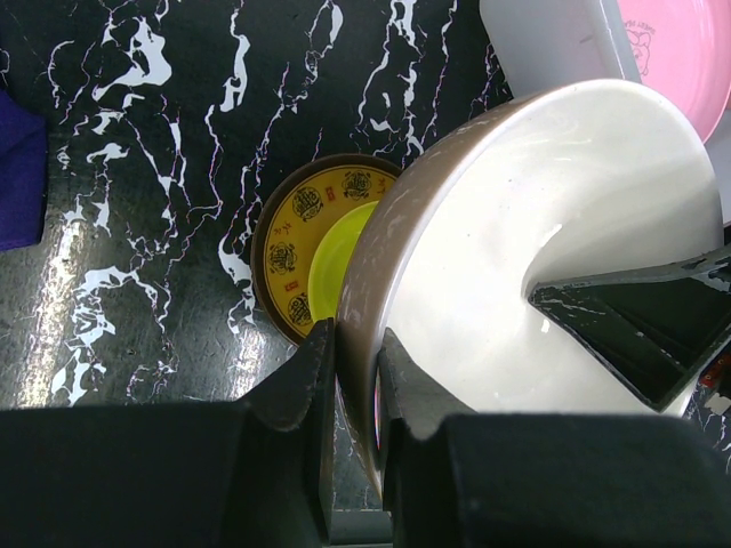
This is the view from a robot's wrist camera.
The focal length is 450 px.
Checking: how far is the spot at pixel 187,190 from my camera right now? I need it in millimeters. 290 millimeters.
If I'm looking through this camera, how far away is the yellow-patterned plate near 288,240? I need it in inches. 12.4 inches.
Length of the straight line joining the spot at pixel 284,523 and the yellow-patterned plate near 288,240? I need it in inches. 10.3 inches.
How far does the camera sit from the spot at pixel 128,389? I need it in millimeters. 287 millimeters.
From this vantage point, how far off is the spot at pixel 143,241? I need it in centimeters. 28.2 centimeters.
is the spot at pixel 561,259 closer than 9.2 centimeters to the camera No.
